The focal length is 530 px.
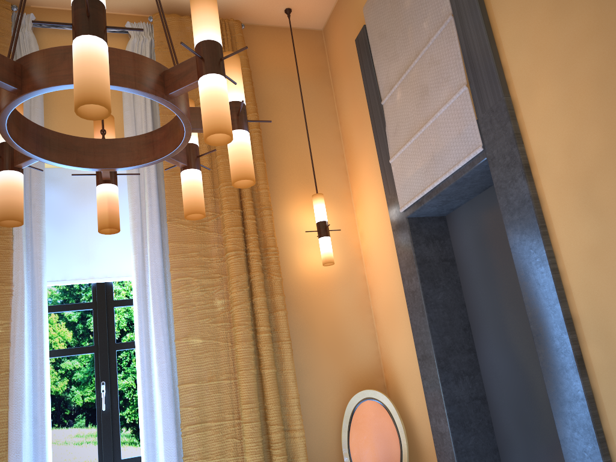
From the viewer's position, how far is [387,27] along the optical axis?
352 centimetres

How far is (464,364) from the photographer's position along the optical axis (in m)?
3.20

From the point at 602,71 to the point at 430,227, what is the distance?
5.08ft

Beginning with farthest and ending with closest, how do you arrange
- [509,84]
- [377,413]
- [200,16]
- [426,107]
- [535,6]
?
1. [377,413]
2. [426,107]
3. [509,84]
4. [535,6]
5. [200,16]

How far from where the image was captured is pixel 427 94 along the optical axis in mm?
3081

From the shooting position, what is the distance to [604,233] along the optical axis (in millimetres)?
2047

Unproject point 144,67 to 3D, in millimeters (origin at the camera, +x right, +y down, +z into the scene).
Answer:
(-510, -545, 1659)

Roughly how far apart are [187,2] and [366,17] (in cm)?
141

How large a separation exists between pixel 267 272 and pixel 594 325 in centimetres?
213

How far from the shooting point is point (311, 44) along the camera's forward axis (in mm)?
4599

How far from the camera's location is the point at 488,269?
310 centimetres

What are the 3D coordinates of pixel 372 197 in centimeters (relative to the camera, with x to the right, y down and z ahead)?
(48, -33, 392)

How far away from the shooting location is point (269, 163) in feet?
13.6

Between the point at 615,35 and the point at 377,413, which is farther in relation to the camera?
the point at 377,413

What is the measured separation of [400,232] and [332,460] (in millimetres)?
1604

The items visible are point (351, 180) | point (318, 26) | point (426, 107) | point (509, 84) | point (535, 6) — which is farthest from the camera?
point (318, 26)

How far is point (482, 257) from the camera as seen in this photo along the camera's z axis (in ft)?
10.3

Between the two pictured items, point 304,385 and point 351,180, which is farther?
point 351,180

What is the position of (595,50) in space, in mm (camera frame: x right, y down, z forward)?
(1100, -735, 2043)

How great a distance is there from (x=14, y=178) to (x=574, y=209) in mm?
2195

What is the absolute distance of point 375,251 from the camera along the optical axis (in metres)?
3.92

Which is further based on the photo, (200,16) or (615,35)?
(615,35)

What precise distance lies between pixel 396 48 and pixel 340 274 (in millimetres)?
1635
